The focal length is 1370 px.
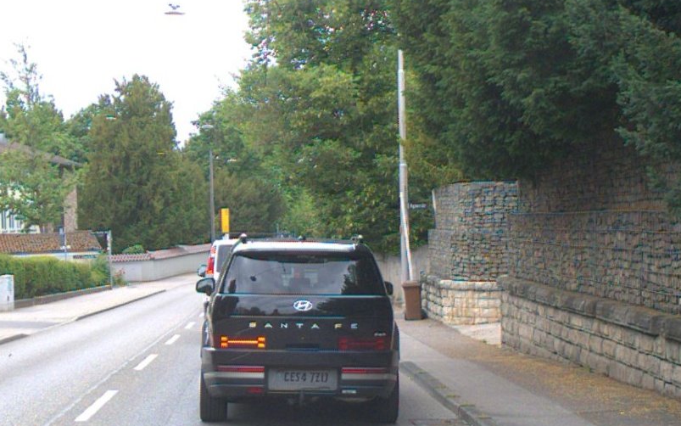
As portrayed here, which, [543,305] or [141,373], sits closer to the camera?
[141,373]

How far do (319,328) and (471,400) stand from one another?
2882mm

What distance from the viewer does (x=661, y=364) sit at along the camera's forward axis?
14031mm

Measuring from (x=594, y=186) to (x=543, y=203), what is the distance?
10.3 feet

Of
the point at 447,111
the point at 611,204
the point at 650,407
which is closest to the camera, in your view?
the point at 650,407

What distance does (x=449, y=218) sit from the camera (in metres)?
32.2

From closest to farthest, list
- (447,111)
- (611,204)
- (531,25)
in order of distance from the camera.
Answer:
(531,25) → (611,204) → (447,111)

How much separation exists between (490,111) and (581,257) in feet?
8.48

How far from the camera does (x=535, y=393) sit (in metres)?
14.7

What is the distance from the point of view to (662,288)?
47.3 feet

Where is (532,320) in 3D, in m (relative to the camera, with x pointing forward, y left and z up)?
(20.68, -2.87, -1.54)

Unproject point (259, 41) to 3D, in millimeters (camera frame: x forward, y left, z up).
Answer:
(44910, 2686, 5354)

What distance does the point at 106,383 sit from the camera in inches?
656

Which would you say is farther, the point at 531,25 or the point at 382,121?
the point at 382,121

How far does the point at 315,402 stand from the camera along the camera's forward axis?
1258cm

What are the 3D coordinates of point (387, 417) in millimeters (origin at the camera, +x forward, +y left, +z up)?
(12826, -434, -1826)

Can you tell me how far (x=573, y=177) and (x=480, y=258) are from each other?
9.96 m

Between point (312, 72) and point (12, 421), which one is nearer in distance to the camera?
point (12, 421)

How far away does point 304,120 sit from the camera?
4307 centimetres

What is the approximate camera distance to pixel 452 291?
2986 centimetres

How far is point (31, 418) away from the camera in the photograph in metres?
13.0

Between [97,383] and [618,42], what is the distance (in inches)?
319

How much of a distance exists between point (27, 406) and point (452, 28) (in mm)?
6843
